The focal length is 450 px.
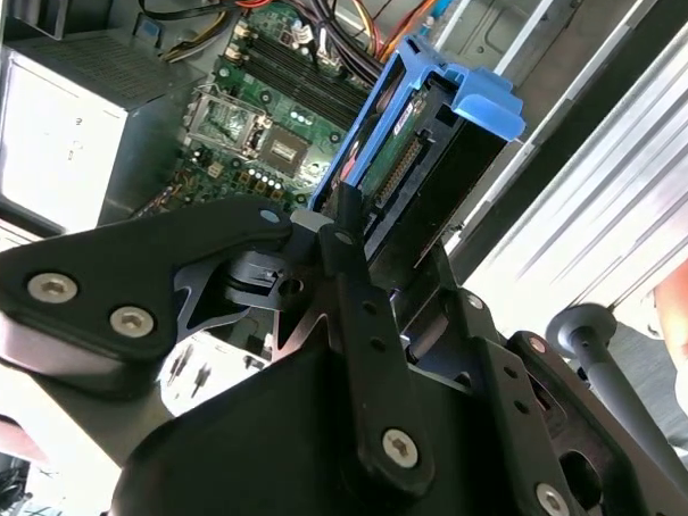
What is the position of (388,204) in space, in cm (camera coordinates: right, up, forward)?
(1.3, 1.6, 13.4)

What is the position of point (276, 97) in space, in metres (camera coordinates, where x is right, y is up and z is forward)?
(-0.063, 0.151, 0.421)

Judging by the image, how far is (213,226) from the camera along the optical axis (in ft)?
0.32

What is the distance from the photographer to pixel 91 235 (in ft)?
0.26

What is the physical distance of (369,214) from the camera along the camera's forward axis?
0.14 metres

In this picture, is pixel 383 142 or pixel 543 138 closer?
pixel 383 142

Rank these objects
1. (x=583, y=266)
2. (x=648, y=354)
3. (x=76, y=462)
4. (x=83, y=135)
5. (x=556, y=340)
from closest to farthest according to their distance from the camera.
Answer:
(x=76, y=462) → (x=83, y=135) → (x=583, y=266) → (x=556, y=340) → (x=648, y=354)

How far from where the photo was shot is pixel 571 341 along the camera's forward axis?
0.53 metres

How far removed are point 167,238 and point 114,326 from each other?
0.085 feet

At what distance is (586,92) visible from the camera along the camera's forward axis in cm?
25.3

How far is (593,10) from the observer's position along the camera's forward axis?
0.33m

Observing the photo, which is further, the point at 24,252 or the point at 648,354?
the point at 648,354

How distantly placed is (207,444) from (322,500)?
0.056 ft

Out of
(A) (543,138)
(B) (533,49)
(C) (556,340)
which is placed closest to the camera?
(A) (543,138)

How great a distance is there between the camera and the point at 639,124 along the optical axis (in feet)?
1.37

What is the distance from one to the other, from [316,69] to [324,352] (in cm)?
36.6

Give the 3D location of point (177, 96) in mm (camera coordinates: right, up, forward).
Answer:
(-139, 136, 376)

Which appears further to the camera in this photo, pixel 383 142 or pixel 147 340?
pixel 383 142

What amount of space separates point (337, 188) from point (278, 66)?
29.9 cm

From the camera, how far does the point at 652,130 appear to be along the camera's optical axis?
42.0 cm

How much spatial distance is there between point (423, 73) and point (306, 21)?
0.968 feet

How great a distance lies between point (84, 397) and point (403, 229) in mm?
92

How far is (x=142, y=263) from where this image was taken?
79 mm
